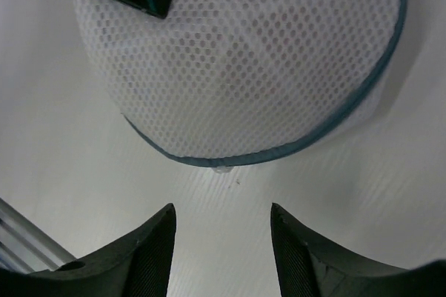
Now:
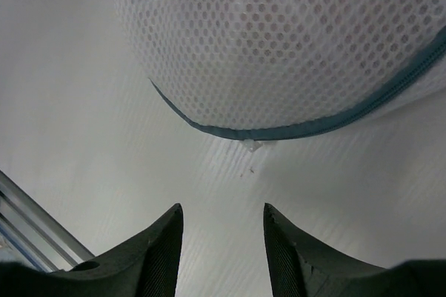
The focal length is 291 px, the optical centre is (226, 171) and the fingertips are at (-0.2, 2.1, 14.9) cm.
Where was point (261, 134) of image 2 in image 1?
[233, 161]
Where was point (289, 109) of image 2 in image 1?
[259, 139]
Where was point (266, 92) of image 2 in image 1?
[241, 125]
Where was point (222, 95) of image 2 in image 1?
[201, 130]
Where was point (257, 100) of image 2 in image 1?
[232, 132]
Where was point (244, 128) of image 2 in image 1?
[218, 157]
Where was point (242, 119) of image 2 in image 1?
[217, 149]
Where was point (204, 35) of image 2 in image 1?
[187, 79]
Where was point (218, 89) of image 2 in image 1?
[198, 124]
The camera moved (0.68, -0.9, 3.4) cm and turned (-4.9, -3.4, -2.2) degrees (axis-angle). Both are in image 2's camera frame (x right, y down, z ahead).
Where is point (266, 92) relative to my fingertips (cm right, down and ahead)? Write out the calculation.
In image 1: (241, 125)
Lens distortion: small
With the camera's turn undone = (241, 125) rotated by (4.9, 3.4, 2.2) degrees = (261, 100)
Shift in y = 100 − 92 = 8 px, too small to triangulate
Depth ≈ 13.8 cm
Right of the camera = (x − centre x) × depth / focal length = (266 − 226) × 13.8 / 291 = 1.9 cm
Down from the camera = (y − centre y) × depth / focal length = (92 − 171) × 13.8 / 291 = -3.7 cm
From the fingertips = (right, down, depth) − fingertips = (1.9, -3.7, 13.8) − (-0.2, 2.1, 14.9) = (2.1, -5.8, -1.1) cm
Would closing now pinch that exact spot? no
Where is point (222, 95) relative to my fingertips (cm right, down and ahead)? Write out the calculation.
In image 1: (201, 130)
Lens distortion: small
With the camera's turn undone = (201, 130) rotated by (4.9, 3.4, 2.2) degrees = (220, 104)
Shift in y = 104 − 95 = 9 px, too small to triangulate
Depth ≈ 14.6 cm
Right of the camera = (x − centre x) × depth / focal length = (222 − 226) × 14.6 / 291 = -0.2 cm
Down from the camera = (y − centre y) × depth / focal length = (95 − 171) × 14.6 / 291 = -3.8 cm
From the fingertips = (right, down, depth) − fingertips = (-0.2, -3.8, 14.6) − (-0.2, 2.1, 14.9) = (0.0, -5.9, -0.3) cm
Would closing now pinch that exact spot? no
